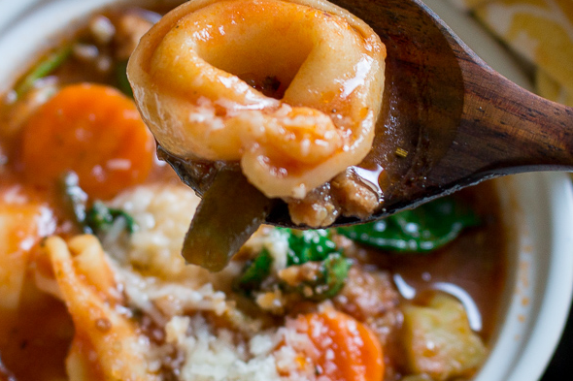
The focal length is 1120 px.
What gripper opening do I need for the carrot slice near 87,141? In millimeters, please.
27
Work out which of the carrot slice near 87,141 and the pasta ring near 261,84 is closer to the camera.
pasta ring
